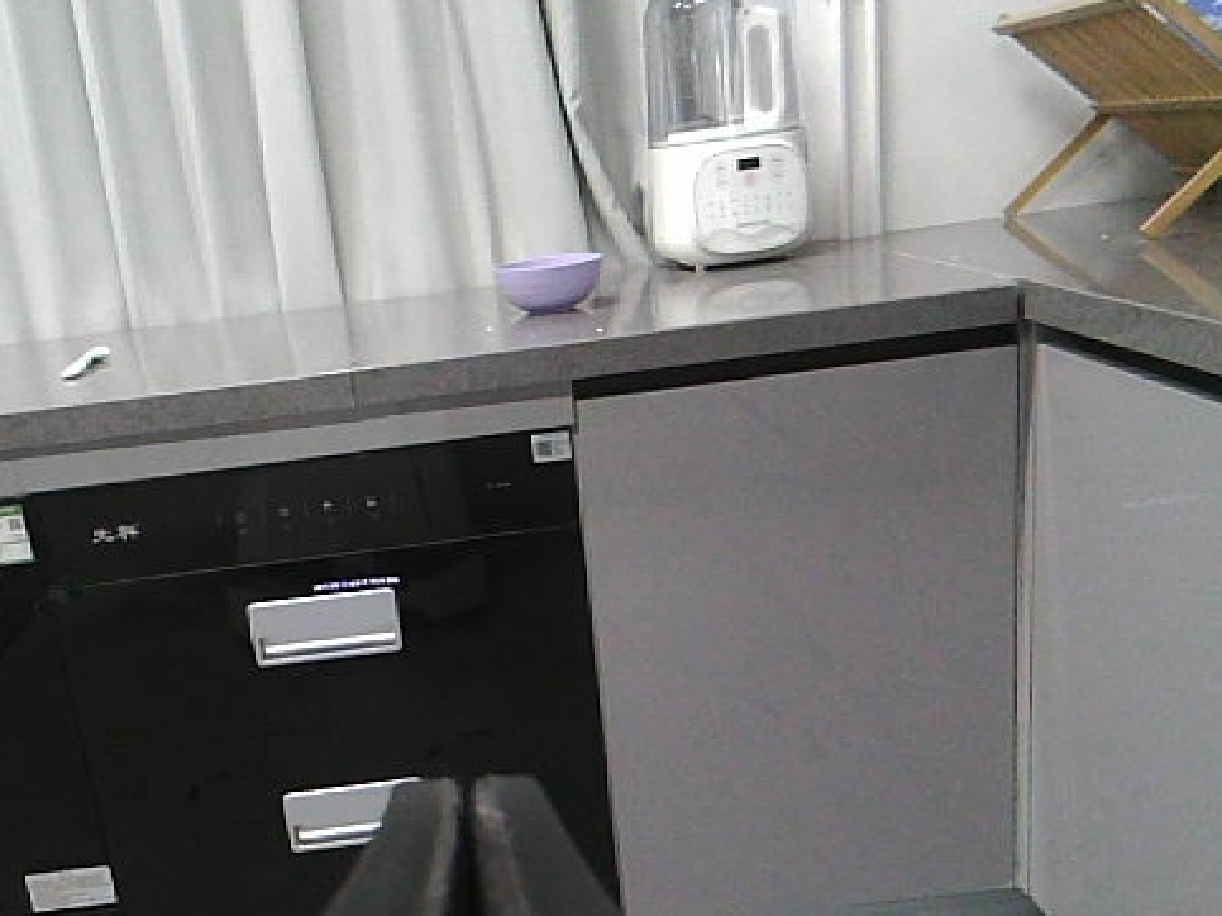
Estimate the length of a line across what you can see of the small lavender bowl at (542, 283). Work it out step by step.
Physical size: about 11.3 cm
Edge pixels: (499, 283), (595, 283)
Size in pixels = 595 - 499 = 96 px
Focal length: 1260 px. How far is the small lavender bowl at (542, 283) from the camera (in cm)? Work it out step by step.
Distance from the camera = focal length * physical size / size in pixels = 1260 * 11.3 / 96 = 148.3 cm
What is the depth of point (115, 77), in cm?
180.5
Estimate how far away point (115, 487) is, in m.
1.344
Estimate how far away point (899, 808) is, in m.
1.488
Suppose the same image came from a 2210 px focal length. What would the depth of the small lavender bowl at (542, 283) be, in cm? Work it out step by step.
Distance from the camera = focal length * physical size / size in pixels = 2210 * 11.3 / 96 = 260.1 cm
